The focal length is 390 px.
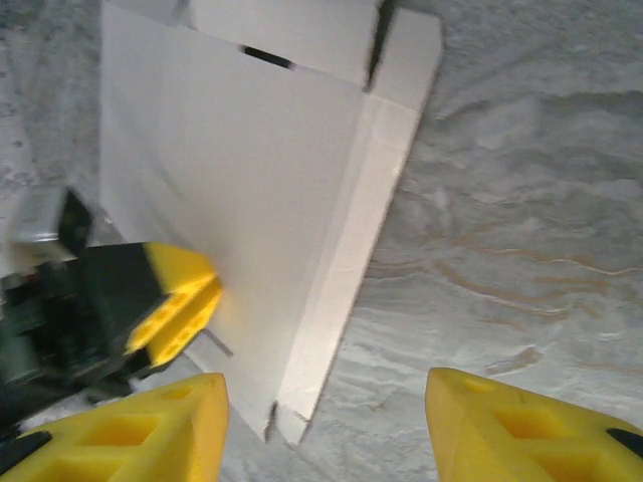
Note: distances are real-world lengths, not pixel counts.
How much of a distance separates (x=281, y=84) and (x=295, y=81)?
0.011 metres

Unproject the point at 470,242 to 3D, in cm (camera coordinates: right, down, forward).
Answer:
(6.0, 0.0, 15.9)

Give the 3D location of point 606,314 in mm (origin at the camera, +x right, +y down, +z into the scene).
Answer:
(96, 25, 131)

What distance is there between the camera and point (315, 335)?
0.232m

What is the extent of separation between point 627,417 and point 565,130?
99mm

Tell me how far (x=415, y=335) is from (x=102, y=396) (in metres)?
0.177

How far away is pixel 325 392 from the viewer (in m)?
0.235

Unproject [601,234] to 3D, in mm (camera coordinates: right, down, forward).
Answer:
(92, -2, 128)

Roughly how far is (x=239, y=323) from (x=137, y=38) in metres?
0.247

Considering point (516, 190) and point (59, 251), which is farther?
point (59, 251)

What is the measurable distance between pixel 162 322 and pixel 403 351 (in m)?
0.129

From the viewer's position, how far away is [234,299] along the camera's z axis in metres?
0.282

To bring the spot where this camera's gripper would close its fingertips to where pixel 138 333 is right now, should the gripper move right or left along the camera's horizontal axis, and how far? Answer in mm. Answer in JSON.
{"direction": "left", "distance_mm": 96}

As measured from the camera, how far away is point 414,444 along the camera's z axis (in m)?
0.195

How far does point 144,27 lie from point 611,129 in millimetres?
327

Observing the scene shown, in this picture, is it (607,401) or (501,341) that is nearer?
(607,401)

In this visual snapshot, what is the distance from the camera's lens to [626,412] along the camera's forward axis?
0.430 feet

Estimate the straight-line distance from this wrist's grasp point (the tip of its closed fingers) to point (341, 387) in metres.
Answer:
0.140

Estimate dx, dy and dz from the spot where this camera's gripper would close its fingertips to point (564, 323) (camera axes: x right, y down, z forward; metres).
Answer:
(0.086, -0.006, 0.047)

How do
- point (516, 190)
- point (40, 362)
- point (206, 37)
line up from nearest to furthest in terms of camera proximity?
point (516, 190) → point (40, 362) → point (206, 37)

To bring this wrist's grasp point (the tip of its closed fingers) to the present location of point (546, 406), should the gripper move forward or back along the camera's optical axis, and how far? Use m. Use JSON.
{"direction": "back", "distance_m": 0.023}

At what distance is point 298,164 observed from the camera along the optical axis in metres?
0.217

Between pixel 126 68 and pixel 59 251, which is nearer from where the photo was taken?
pixel 59 251

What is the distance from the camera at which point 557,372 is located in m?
0.145

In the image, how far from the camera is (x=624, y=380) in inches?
5.15

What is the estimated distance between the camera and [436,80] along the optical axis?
0.516ft

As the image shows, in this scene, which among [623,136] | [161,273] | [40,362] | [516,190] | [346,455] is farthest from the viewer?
[346,455]
